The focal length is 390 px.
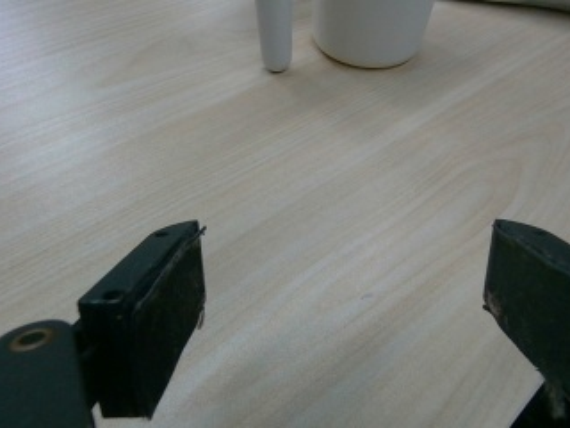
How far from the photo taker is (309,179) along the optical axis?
0.176 m

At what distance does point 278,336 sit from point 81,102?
0.546 ft

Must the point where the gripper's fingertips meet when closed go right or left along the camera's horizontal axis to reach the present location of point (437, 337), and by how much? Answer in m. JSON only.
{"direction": "right", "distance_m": 0.034}

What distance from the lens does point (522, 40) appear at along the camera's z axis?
255 millimetres

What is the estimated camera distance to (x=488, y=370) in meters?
0.122

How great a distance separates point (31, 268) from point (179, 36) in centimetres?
17.4

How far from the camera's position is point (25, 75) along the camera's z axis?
0.748ft

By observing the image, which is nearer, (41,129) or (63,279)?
(63,279)

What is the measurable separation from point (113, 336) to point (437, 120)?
0.617ft

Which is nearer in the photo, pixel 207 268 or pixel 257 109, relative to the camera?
pixel 207 268

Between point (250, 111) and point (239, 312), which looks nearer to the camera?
point (239, 312)

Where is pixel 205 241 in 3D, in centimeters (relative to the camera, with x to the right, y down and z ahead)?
(-3.1, 1.1, 15.6)

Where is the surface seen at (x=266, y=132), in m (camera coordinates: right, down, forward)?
(-0.009, -0.041, 0.196)

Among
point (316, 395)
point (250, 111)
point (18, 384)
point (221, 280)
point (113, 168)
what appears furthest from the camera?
point (250, 111)

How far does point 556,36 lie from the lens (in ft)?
0.850

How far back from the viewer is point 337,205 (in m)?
0.166

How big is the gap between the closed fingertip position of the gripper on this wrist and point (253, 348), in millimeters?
49

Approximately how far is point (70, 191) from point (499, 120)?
214 mm

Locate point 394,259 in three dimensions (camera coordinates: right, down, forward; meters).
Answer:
(0.043, 0.018, 0.149)

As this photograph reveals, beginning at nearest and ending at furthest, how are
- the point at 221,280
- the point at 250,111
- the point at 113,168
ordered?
the point at 221,280, the point at 113,168, the point at 250,111

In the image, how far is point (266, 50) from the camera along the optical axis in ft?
0.716

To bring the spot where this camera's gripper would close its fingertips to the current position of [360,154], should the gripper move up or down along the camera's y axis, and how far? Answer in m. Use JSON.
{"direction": "up", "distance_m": 0.037}

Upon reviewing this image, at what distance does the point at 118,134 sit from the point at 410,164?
14.3 centimetres

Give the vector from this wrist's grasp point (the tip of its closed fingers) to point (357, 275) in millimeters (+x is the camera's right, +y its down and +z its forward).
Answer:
(9, 16, 33)

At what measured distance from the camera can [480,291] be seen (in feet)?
0.456

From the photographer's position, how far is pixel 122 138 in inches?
7.65

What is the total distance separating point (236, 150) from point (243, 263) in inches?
2.47
